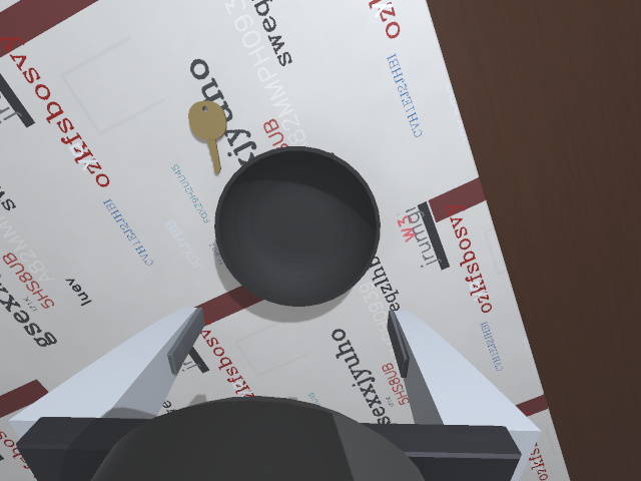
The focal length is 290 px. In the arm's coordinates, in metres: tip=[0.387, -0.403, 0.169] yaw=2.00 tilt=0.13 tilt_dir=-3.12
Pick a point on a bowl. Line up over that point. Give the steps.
Bowl: at (297, 225)
Going straight down, the gripper lands at: (303, 224)
Gap right in the image ~ -0.005 m
Gap up in the image ~ -0.002 m
Image right, in the arm's axes = (cos(yaw), sin(yaw)) = (cos(2.00), sin(2.00)) = (-0.416, 0.909)
Image up, in the arm's axes = (-sin(yaw), cos(yaw)) = (-0.909, -0.416)
Move = gap right * image right + gap up * image up = -0.005 * (-0.416, 0.909) + (-0.002) * (-0.909, -0.416) = (0.004, -0.004) m
New position = tip + move = (0.387, -0.403) + (0.004, -0.004) = (0.391, -0.407) m
Distance to move = sqrt(0.004**2 + (-0.004)**2) = 0.006 m
Lined up to begin with (within 0.02 m)? 0.006 < 0.02, so yes
